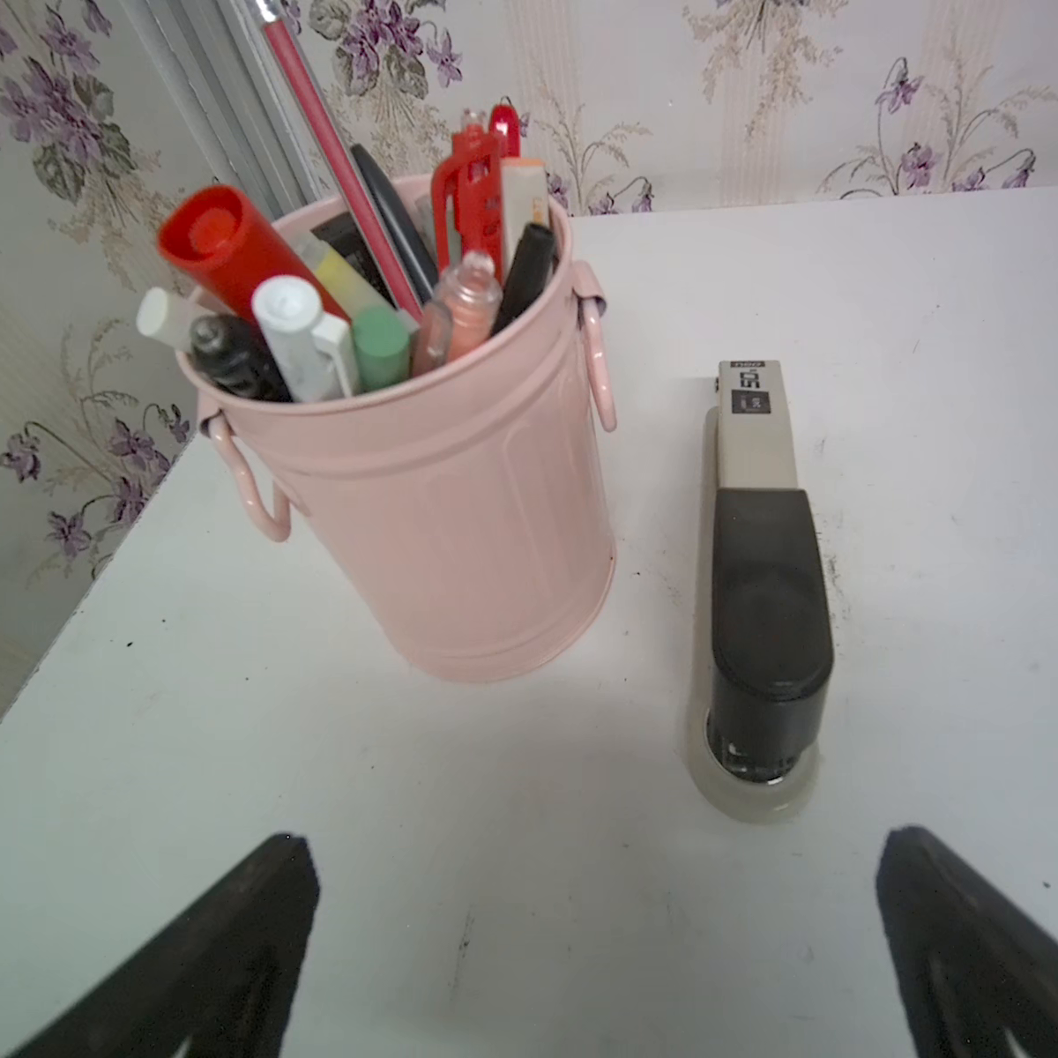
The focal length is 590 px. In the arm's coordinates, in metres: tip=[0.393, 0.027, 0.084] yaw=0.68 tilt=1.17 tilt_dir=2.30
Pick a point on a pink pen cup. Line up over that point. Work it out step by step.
Pink pen cup: pixel (443, 475)
Spot straight below the gripper: (633, 933)
Offset right in the image: about -0.034 m
Offset up in the image: about 0.068 m
Image right, in the arm's axes = (cos(yaw), sin(yaw)) = (cos(0.68), sin(0.68)) = (0.778, 0.629)
Image up, in the arm's axes = (-sin(yaw), cos(yaw)) = (-0.629, 0.778)
Move = offset right * image right + offset up * image up = -0.034 * (0.778, 0.629) + 0.068 * (-0.629, 0.778) = (-0.069, 0.032) m
New position = tip + move = (0.393, 0.027) + (-0.069, 0.032) = (0.324, 0.059) m
Distance to move = sqrt((-0.069)^2 + 0.032^2) = 0.076 m
Lined up already (within 0.02 m)? 0.076 >= 0.02, so no
